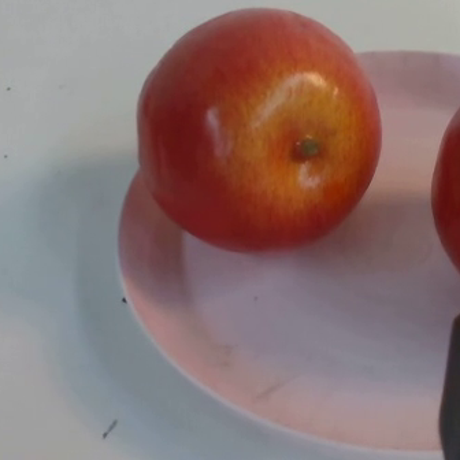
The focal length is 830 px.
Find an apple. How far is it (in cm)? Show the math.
Position in the image: (259, 112)
Edge pixels: (138, 130), (379, 130)
Span in pixels = 379 - 138 = 241 px
Actual span: about 7.0 cm
Distance = focal length * actual span / span in pixels = 830 * 7.0 / 241 = 24.1 cm
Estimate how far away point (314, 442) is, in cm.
24.2
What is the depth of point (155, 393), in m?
0.262
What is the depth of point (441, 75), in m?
0.345
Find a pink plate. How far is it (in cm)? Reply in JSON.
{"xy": [319, 340], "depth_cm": 26.6}
